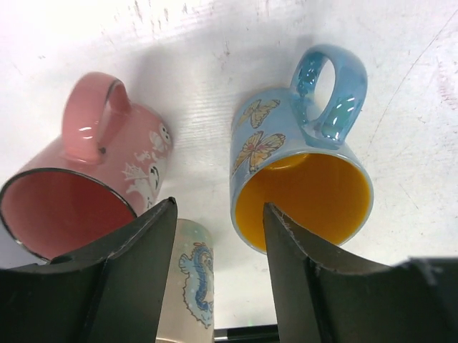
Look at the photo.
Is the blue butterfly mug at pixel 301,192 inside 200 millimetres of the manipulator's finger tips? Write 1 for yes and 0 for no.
1

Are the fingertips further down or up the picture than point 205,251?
up

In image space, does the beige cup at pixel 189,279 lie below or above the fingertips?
below

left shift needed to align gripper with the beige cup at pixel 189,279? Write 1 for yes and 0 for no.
1

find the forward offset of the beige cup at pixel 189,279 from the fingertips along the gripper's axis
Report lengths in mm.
8 millimetres

